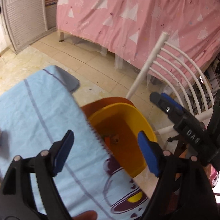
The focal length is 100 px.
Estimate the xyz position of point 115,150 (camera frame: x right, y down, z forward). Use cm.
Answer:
(2.5, 18.9, 46.9)

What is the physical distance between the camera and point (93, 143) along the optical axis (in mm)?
171

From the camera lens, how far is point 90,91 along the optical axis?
109.7 cm

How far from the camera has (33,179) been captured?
0.116 m

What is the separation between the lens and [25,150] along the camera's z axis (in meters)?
0.134

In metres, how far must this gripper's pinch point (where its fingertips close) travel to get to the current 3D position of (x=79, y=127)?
0.066

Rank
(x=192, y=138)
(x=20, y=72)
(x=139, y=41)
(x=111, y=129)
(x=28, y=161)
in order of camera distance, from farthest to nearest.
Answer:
(x=20, y=72)
(x=139, y=41)
(x=111, y=129)
(x=192, y=138)
(x=28, y=161)

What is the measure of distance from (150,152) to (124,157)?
1.339ft

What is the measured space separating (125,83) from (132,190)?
1198 mm

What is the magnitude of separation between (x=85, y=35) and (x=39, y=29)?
1.171 m

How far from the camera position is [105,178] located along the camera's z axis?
0.148 metres

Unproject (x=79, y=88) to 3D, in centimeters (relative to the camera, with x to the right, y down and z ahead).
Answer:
(-33.3, -22.8, 108.1)

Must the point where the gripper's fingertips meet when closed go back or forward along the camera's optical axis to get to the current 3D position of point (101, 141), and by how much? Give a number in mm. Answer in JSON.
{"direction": "forward", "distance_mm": 48}

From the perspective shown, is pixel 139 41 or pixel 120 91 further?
pixel 120 91

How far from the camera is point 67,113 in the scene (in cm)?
18.2

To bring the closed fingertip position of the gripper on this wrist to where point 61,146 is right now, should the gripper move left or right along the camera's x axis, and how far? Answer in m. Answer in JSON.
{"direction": "left", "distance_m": 0.036}

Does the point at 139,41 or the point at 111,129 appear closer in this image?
the point at 111,129

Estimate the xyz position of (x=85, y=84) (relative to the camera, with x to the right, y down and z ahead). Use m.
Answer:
(-0.275, -0.287, 1.118)

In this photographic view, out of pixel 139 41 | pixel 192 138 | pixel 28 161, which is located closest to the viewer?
pixel 28 161

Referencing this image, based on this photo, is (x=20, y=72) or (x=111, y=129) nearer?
(x=111, y=129)

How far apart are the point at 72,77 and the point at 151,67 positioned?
1.112ft

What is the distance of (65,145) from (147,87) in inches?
51.01

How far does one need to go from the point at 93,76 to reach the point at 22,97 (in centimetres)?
108.2

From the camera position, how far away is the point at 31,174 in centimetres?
11.8

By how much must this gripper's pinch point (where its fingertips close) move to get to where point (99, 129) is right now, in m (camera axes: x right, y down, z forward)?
(-0.040, 0.054, 0.319)

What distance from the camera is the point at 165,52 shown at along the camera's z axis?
1.050 feet

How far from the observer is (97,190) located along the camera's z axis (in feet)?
0.441
